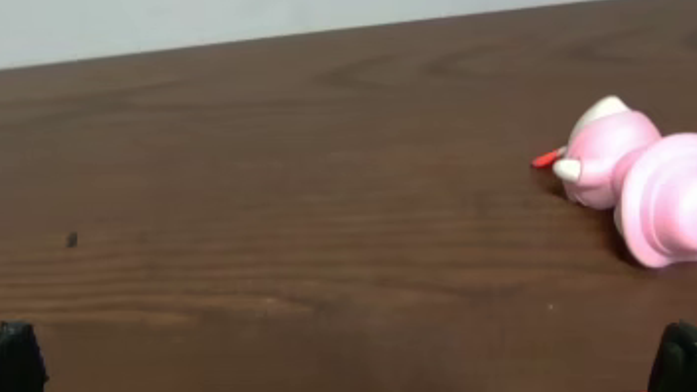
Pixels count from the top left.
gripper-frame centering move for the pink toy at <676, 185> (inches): right by 6 / down by 3
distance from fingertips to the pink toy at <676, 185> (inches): 10
